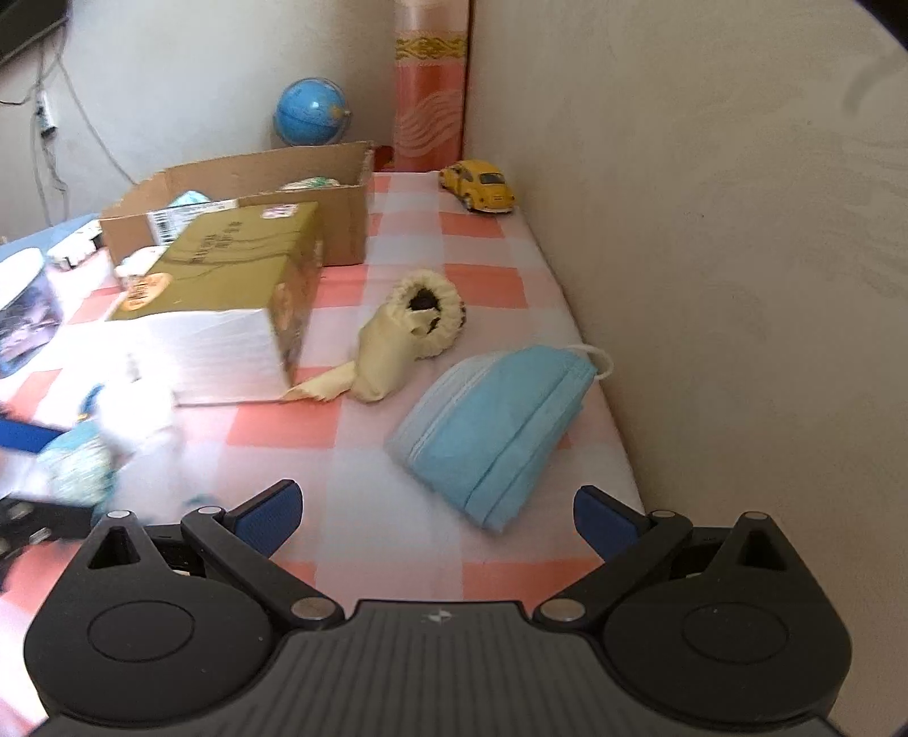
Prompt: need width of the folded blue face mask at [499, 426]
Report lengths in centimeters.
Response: 5 centimeters

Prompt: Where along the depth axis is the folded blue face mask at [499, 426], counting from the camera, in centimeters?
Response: 16 centimeters

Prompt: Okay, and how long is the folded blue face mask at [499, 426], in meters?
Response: 0.08 meters

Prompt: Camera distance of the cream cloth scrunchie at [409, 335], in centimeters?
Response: 19 centimeters

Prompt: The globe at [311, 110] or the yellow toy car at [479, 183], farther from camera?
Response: the globe

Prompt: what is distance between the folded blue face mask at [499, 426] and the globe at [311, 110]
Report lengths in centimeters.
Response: 108 centimeters

